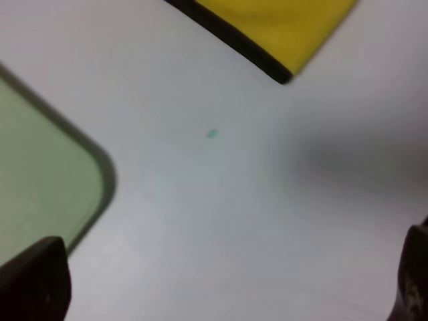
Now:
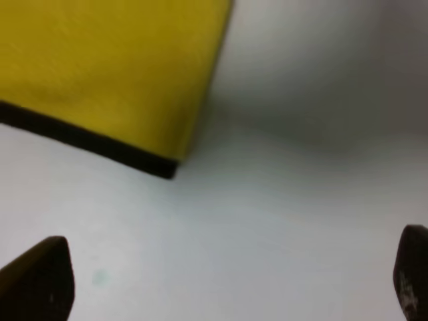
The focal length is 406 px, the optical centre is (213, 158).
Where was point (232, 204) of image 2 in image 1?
[308, 104]
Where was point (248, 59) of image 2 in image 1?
[350, 13]
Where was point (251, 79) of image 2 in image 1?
[348, 26]
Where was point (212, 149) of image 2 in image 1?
[307, 64]
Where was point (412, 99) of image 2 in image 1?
out of view
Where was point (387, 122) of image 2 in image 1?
out of view
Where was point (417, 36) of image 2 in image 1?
out of view
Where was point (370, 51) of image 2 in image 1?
out of view
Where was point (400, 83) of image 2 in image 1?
out of view
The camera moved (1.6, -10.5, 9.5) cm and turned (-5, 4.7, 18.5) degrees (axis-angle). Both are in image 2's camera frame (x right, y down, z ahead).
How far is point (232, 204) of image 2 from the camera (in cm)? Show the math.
In image 1: (308, 104)
Lens distortion: small
Without the rotation = (308, 104) rotated by (5, -4.7, -18.5) degrees = (248, 47)
Disparity in y = 47 - 204 = -157 px
Pixels from centre = 47 - 158 = -111 px
Depth = (focal length · move down - pixels from centre · move ahead) / disparity = (406 · (-10.5) - (-111) · 9.5) / (-157) = (-4263 - (-1054.5)) / (-157) = -3208.5 / (-157) = 20.4 cm
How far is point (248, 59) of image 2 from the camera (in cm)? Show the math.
In image 1: (350, 13)
Lens distortion: small
Without the rotation = (350, 13) rotated by (5, -4.7, -18.5) degrees = (260, -57)
Disparity in y = -57 - 59 = -116 px
Pixels from centre = -57 - 158 = -215 px
Depth = (focal length · move down - pixels from centre · move ahead) / disparity = (406 · (-10.5) - (-215) · 9.5) / (-116) = (-4263 - (-2042.5)) / (-116) = -2220.5 / (-116) = 19.1 cm
